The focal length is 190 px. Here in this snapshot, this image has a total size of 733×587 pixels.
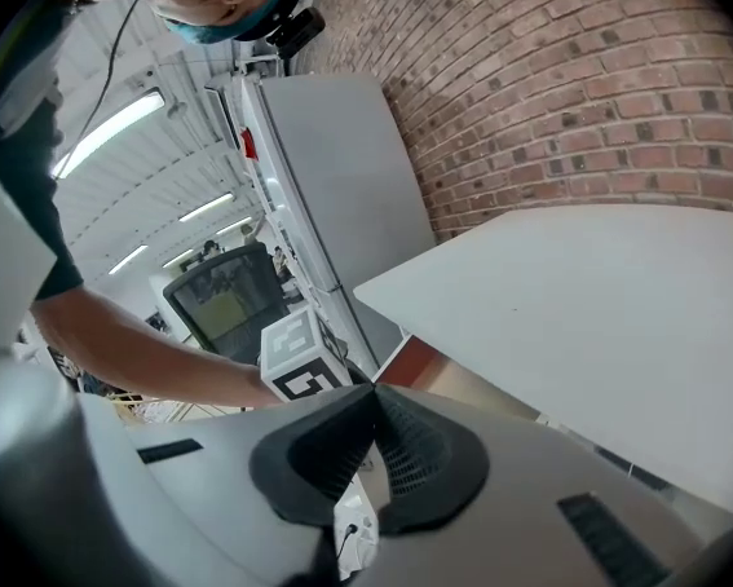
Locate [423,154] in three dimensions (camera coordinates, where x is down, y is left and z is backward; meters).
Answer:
(-0.623, -0.248, -0.745)

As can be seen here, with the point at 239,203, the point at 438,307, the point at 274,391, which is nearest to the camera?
the point at 274,391

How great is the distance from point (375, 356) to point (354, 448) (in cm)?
77.6

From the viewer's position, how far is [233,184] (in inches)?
146.80

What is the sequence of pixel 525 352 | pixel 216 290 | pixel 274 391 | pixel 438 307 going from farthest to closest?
1. pixel 216 290
2. pixel 438 307
3. pixel 274 391
4. pixel 525 352

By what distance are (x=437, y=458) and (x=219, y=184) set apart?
5.316 metres

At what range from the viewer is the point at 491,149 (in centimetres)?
48.8

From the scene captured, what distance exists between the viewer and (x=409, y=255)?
2.703ft

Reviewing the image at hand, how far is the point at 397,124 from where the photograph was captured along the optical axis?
0.758m

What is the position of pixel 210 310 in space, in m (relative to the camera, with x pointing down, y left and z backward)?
(0.077, 0.704, -0.751)

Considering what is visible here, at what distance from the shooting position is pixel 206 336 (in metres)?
0.777

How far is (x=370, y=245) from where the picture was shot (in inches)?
29.02

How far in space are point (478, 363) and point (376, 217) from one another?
69.8 centimetres

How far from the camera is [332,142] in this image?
0.604 metres

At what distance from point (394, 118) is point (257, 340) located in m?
1.307

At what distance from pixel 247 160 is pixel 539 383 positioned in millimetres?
1430

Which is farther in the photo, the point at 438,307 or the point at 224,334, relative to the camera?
the point at 224,334

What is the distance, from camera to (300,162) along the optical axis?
1.886 ft

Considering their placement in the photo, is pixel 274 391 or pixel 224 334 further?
pixel 224 334

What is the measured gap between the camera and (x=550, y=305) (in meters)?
0.136

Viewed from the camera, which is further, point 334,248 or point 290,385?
point 334,248

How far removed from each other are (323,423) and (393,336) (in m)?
0.814

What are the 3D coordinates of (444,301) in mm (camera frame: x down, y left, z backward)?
(10, -92, -221)
